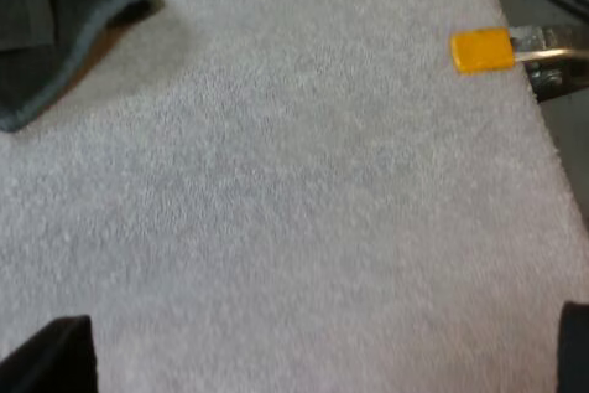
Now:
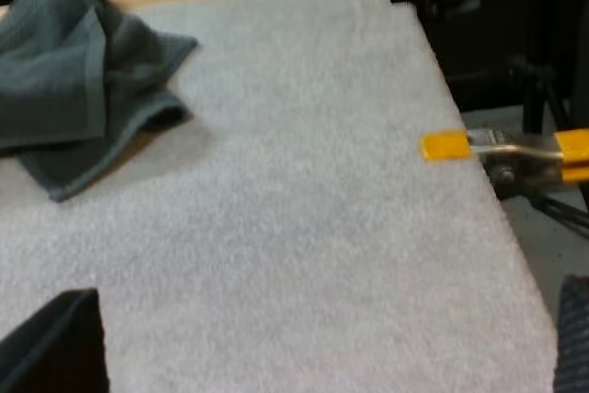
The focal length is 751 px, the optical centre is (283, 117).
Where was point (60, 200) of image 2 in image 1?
[12, 130]
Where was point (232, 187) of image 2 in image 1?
[222, 112]
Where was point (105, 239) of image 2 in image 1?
[75, 187]
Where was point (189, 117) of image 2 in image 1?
[160, 5]
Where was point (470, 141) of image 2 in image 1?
[514, 45]
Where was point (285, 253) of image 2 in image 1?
[293, 206]
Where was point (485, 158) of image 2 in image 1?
[531, 65]
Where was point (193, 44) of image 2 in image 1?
out of view
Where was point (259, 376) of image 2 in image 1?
[274, 369]
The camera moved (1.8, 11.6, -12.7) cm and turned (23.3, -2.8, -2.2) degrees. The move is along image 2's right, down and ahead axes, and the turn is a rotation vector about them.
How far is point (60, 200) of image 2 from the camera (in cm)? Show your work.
In image 1: (12, 130)
Lens distortion: small
Corrected for the turn = (12, 130) rotated by (-23.3, 2.8, 2.2) degrees = (24, 442)
Shift in y = 442 - 200 = 242 px
Pixels from centre = 442 - 117 = 325 px
Depth = (focal length * move down - pixels from centre * move ahead) / shift = (751 * 11.6 - 325 * (-12.7)) / 242 = (8711.6 - (-4127.5)) / 242 = 12839.1 / 242 = 53.1 cm
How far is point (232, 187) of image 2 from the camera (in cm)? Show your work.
In image 1: (222, 112)
Lens distortion: small
Corrected for the turn = (222, 112) rotated by (-23.3, 2.8, 2.2) degrees = (250, 432)
Shift in y = 432 - 187 = 245 px
Pixels from centre = 432 - 117 = 315 px
Depth = (focal length * move down - pixels from centre * move ahead) / shift = (751 * 11.6 - 315 * (-12.7)) / 245 = (8711.6 - (-4000.5)) / 245 = 12712.1 / 245 = 51.9 cm
